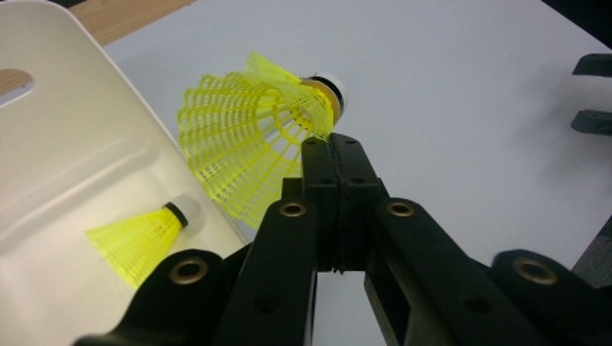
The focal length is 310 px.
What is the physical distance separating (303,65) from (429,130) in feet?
0.530

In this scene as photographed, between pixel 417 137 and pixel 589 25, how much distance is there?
1.080 feet

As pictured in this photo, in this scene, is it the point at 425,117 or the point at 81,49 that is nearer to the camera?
the point at 81,49

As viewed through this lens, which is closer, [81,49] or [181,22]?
[81,49]

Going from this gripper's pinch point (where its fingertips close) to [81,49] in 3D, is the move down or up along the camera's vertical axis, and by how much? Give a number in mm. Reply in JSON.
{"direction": "up", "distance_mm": 80}

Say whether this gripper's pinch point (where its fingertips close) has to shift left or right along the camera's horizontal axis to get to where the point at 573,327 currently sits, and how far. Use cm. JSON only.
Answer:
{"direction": "right", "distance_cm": 3.7}

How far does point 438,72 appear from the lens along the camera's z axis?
14.99 inches

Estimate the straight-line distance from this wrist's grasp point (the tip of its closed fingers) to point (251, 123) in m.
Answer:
0.073

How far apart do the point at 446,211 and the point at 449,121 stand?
10.7 centimetres

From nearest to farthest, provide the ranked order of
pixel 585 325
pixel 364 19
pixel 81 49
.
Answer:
pixel 585 325
pixel 81 49
pixel 364 19

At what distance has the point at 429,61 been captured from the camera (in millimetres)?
386

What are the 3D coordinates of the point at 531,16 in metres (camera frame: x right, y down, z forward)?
(0.314, -0.218, 0.432)

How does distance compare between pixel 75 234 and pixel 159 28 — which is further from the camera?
pixel 159 28

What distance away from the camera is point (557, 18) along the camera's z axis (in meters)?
0.436

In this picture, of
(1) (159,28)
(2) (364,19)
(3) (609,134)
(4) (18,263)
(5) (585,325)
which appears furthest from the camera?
(2) (364,19)

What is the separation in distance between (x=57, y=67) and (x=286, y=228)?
0.812ft

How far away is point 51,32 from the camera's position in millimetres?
200

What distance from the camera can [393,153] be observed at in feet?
1.094

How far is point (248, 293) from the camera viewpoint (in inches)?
2.14

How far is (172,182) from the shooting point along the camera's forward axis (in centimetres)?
29.6

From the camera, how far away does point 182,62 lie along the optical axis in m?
0.352

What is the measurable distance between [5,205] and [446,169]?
415 mm

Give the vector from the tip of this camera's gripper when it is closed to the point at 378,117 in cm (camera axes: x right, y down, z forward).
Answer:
(7.6, -5.7, 24.1)

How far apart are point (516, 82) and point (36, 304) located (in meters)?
0.541

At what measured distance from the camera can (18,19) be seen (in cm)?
18.9

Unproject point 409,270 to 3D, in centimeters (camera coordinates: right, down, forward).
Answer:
(2.0, 1.9, 6.0)

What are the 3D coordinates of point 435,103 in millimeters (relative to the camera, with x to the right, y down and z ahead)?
(150, -82, 363)
